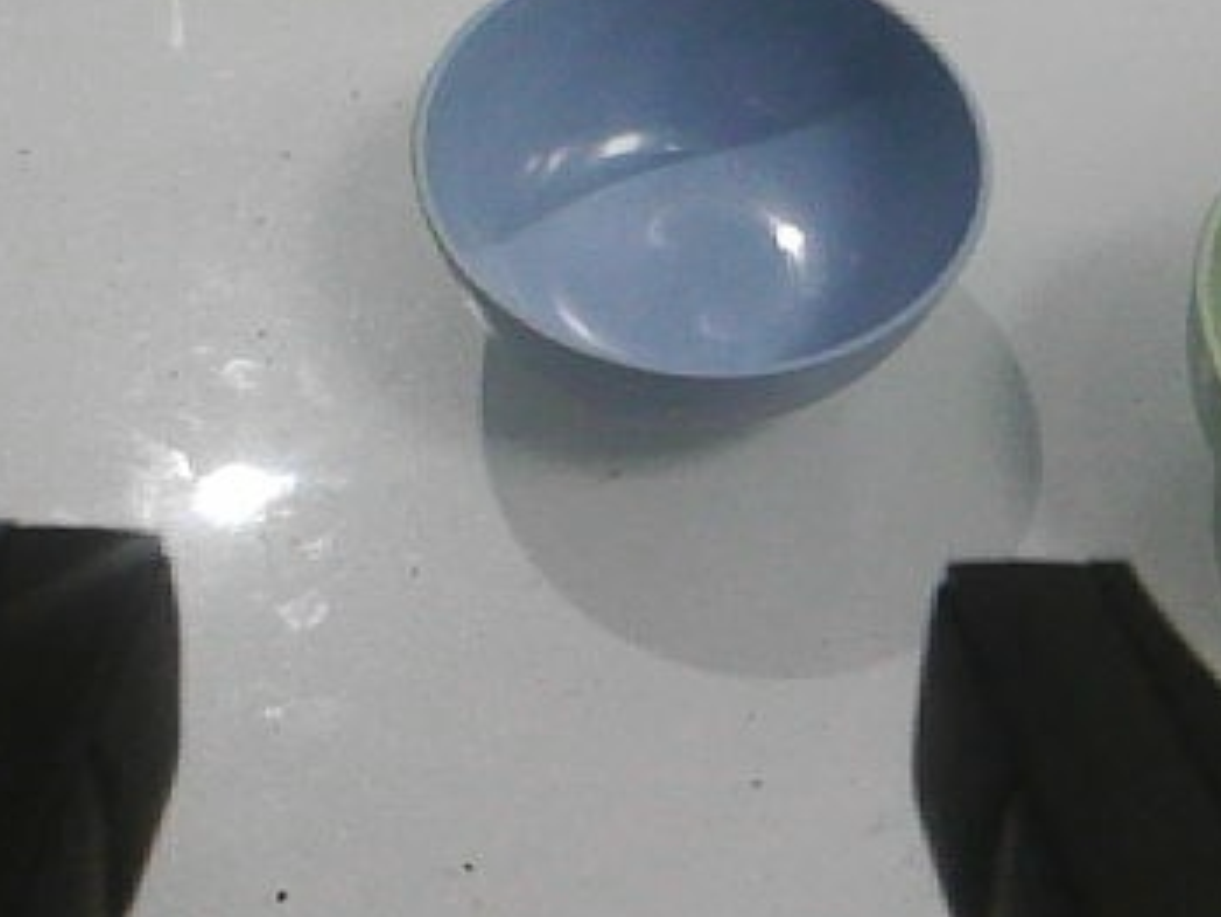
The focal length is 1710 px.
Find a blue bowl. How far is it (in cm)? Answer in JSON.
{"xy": [697, 166], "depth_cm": 45.8}
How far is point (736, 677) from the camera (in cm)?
37.7
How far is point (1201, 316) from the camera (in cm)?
35.6
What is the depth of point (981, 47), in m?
0.495
